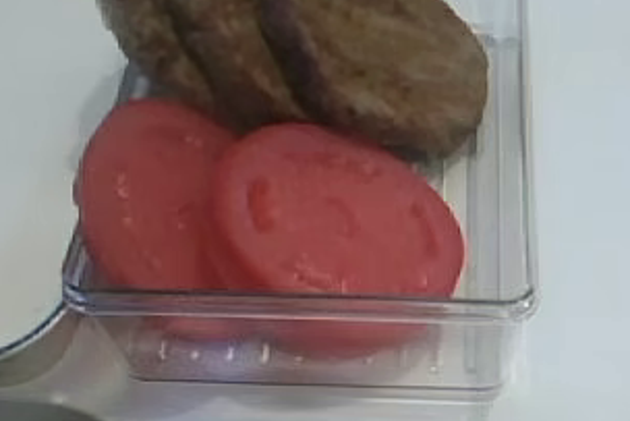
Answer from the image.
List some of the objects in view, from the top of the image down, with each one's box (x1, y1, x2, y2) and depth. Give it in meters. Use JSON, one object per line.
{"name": "red tomato slice", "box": [77, 97, 234, 340], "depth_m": 0.308}
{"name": "red tomato slice", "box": [209, 124, 464, 357], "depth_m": 0.315}

